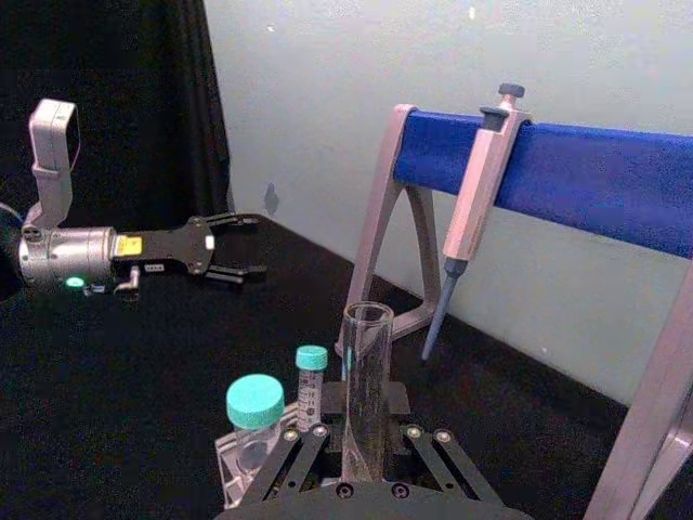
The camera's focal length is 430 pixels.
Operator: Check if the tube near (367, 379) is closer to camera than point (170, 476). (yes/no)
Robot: yes
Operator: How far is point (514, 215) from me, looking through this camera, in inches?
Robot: 18.6
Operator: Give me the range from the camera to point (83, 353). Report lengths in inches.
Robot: 19.5
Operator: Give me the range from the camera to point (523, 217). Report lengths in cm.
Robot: 46.5
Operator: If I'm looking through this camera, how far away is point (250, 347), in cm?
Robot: 51.0
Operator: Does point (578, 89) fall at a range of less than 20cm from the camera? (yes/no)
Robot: no
